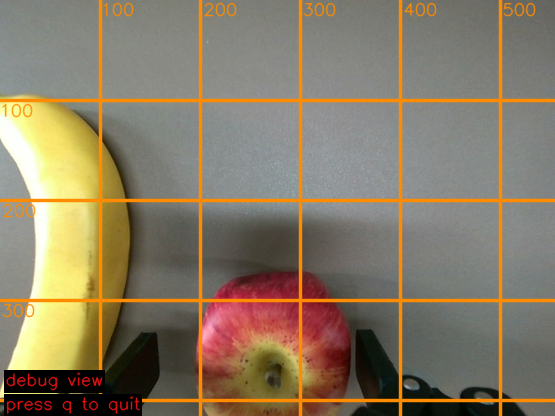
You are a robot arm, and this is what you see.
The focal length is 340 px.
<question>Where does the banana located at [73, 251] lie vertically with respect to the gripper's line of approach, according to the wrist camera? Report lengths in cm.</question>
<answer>4.5 centimeters up</answer>
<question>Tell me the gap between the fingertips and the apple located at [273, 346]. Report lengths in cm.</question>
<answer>about 4.2 centimeters</answer>
